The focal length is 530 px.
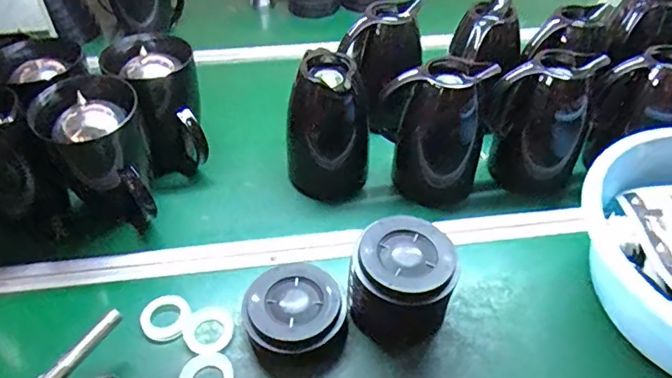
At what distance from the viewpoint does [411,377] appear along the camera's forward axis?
23.86 inches

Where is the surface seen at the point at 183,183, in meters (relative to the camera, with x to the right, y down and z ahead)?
(-0.241, -0.008, 0.830)

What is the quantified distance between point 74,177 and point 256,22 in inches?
27.87

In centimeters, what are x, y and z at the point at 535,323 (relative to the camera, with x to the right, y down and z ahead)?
(25.1, 17.0, 66.2)

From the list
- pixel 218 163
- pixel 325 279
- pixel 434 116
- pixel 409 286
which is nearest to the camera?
pixel 409 286

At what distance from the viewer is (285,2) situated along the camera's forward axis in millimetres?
1278

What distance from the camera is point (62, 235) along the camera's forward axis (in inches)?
32.63

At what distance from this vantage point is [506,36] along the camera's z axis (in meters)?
0.833

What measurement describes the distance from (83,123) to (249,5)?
749 mm

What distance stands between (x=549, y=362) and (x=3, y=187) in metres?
0.772

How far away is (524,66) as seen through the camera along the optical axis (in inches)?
28.30

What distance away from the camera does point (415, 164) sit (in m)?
0.797

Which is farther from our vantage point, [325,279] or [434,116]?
[434,116]

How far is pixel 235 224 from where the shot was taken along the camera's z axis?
809 millimetres

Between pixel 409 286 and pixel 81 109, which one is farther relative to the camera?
pixel 81 109

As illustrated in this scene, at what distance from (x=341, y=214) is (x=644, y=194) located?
16.98 inches

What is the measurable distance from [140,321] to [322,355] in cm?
22.8

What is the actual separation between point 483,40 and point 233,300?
1.761ft

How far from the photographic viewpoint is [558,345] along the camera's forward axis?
64.0cm

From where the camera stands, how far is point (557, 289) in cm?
69.8

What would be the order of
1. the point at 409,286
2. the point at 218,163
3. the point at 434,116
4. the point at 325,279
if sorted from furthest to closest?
1. the point at 218,163
2. the point at 434,116
3. the point at 325,279
4. the point at 409,286

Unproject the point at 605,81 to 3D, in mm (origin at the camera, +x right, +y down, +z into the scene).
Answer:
(378, -151, 737)

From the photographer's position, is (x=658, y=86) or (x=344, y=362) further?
(x=658, y=86)
